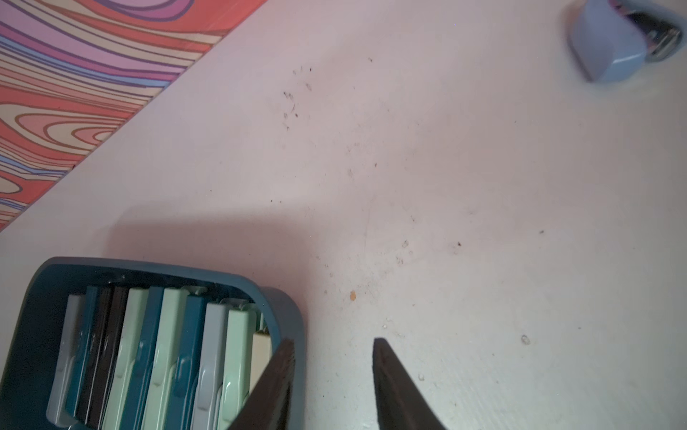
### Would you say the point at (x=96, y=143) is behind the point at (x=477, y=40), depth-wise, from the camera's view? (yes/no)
yes

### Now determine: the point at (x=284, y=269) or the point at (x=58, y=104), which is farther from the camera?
Farther: the point at (x=58, y=104)

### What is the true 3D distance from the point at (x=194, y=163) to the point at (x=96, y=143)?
It's about 28.9 cm.

